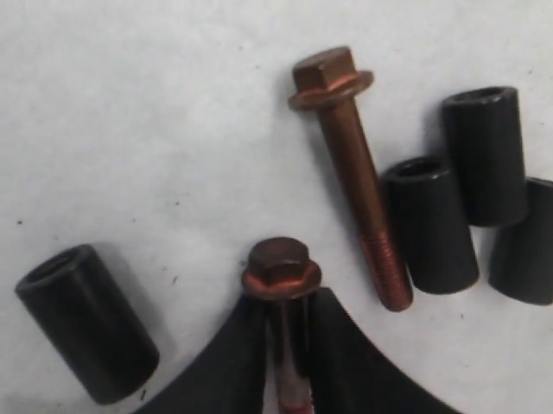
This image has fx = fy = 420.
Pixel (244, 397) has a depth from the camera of 7.0 centimetres.
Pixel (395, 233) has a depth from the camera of 10.8 centimetres.
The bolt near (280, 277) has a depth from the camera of 9.8 centimetres.
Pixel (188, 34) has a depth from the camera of 9.3 centimetres.
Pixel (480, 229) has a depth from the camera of 12.5 centimetres.
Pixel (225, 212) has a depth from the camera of 10.6 centimetres.
